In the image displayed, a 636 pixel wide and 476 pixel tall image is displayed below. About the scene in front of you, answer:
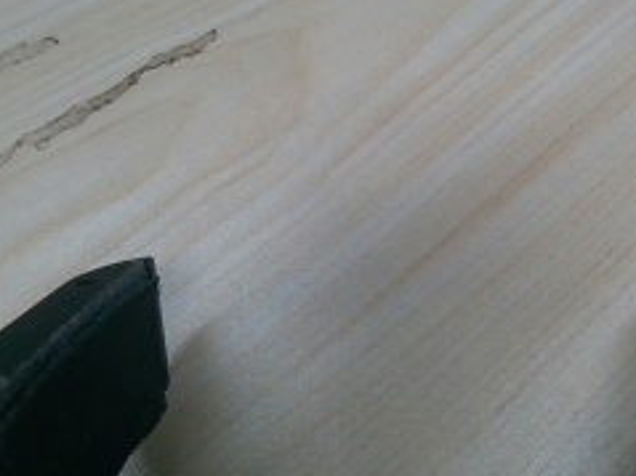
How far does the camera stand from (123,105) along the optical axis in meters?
0.14

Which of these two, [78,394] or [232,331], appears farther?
[232,331]

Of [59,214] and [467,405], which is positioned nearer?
[467,405]

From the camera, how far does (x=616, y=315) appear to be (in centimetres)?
10.2

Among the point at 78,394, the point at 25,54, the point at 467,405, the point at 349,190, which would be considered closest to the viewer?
the point at 78,394

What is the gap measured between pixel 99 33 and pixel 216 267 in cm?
7.2

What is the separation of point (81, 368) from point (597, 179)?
0.331 feet

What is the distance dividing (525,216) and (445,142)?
0.02 meters

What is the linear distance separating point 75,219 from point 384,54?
0.252 ft

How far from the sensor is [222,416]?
0.10 meters

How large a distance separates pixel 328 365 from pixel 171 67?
0.264ft

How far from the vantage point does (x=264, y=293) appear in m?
0.11

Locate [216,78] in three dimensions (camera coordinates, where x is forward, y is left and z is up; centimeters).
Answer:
(13.7, 2.3, 3.7)

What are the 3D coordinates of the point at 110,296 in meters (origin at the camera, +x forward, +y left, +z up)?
(0.079, 0.027, -0.008)

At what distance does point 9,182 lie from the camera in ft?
0.42

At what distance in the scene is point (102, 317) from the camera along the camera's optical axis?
7.5cm

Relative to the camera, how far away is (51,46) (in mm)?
146

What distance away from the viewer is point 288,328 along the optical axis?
0.11 m

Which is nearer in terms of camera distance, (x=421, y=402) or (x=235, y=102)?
(x=421, y=402)

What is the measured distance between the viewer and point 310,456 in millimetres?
98

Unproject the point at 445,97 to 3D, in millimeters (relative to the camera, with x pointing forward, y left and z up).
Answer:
(129, -29, 32)

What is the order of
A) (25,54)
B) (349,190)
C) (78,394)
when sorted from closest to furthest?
(78,394), (349,190), (25,54)
